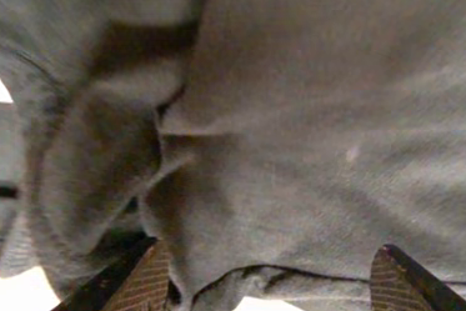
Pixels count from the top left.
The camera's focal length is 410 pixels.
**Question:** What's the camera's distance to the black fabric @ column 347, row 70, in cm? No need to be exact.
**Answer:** Approx. 13 centimeters

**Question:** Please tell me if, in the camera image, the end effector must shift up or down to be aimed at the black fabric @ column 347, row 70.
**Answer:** Up

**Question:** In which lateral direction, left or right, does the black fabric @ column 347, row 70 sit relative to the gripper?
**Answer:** Right

